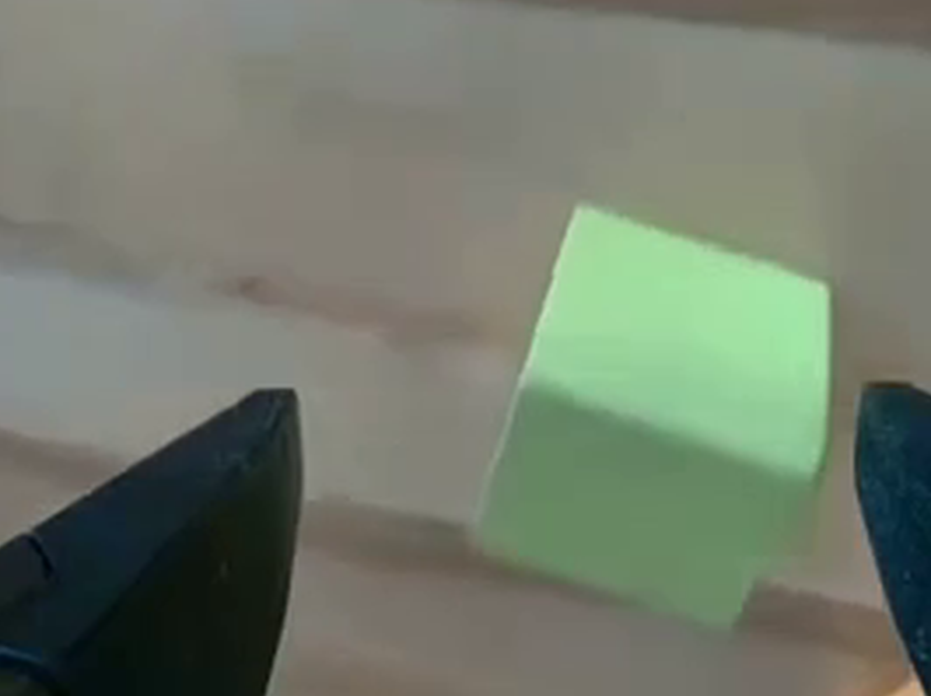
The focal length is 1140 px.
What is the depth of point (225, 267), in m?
0.16
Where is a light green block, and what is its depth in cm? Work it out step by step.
Position in the image: (652, 491)
Edges: (521, 376), (819, 469)
Apparent span = sqrt((819 - 521)^2 + (469 - 376)^2) = 312 px
Physical span: about 3.1 cm
Depth = focal length * physical span / apparent span = 1140 * 3.1 / 312 = 11.3 cm
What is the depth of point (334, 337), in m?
0.16
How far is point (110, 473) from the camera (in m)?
0.19
